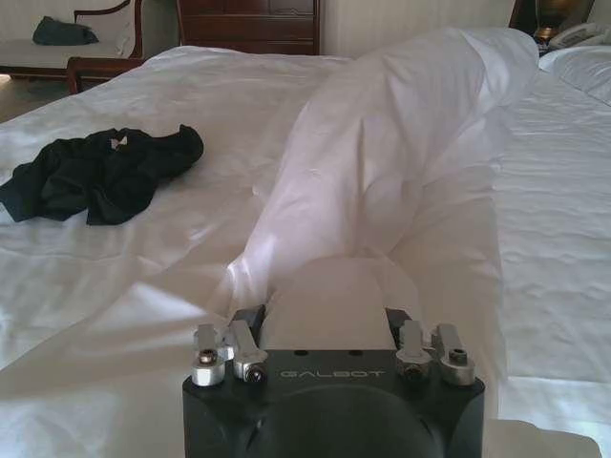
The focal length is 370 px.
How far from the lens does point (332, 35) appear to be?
3322mm

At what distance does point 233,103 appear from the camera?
102.1 cm

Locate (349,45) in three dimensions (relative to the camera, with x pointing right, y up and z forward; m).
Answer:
(0.434, 1.681, 3.347)

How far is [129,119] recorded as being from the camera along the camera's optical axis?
0.905m

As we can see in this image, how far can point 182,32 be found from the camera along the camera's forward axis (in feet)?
9.966

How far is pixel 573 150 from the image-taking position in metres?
0.880

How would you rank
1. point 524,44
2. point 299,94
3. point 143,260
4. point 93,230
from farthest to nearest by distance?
point 299,94
point 524,44
point 93,230
point 143,260

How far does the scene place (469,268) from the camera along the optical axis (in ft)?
1.327

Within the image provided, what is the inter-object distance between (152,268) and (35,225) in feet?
0.742

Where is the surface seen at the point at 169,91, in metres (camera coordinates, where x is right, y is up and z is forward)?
(-0.391, 0.417, 1.100)

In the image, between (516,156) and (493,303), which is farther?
(516,156)

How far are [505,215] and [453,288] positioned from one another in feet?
1.118

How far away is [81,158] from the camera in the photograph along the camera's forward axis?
0.573m

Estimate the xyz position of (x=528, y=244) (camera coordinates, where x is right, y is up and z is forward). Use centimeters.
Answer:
(34.9, -2.0, 57.2)

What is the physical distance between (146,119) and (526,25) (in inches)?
126.62

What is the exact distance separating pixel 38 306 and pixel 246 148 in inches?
19.06

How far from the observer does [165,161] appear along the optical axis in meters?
0.641

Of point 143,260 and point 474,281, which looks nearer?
point 474,281

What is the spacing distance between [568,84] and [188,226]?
59.55 inches

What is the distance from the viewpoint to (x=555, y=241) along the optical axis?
0.577m

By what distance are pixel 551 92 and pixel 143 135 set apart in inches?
53.45

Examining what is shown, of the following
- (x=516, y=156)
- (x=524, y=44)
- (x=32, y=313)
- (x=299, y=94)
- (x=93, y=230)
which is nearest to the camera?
(x=32, y=313)

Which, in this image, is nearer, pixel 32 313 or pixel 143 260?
pixel 32 313
